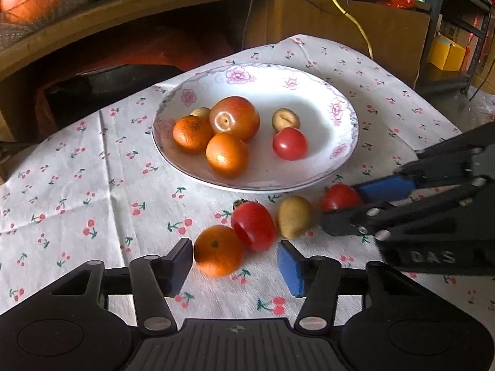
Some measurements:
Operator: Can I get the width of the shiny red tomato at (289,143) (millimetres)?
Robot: 29 millimetres
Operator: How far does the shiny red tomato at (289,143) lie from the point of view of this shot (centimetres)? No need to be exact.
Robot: 21 centimetres
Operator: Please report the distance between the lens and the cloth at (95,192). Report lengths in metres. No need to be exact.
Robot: 0.21 metres
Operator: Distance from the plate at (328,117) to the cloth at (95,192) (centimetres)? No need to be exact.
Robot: 23 centimetres
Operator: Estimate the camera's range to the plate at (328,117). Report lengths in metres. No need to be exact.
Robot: 0.24 metres
